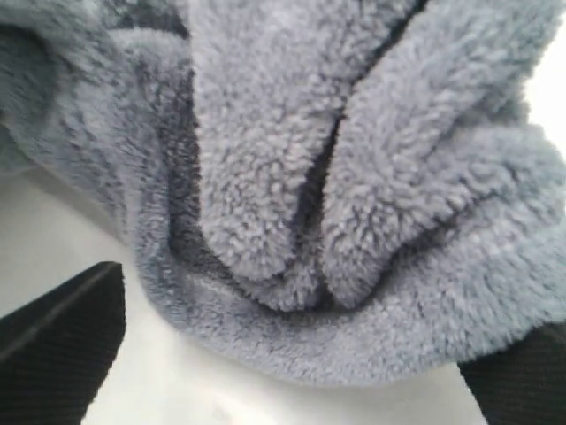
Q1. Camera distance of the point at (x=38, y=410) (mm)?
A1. 80mm

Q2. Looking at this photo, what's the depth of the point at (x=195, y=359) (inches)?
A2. 6.2in

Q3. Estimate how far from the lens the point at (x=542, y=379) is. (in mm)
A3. 80mm

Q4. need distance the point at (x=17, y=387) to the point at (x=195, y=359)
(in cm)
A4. 8.8cm

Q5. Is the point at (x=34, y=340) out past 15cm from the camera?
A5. No

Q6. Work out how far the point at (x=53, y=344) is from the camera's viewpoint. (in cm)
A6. 8.5cm

